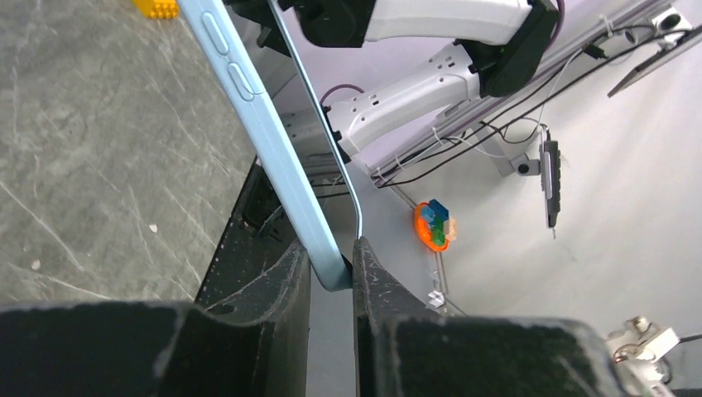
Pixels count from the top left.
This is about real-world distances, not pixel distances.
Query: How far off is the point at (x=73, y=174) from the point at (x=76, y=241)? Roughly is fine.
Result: ~72 millimeters.
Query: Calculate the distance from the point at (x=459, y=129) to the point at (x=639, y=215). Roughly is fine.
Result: ~889 millimeters.
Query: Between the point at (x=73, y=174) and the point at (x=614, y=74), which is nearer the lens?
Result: The point at (x=73, y=174).
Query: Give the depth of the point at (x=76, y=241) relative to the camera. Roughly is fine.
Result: ~319 millimeters.
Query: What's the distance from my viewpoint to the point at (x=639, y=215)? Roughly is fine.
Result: ~1210 millimeters.
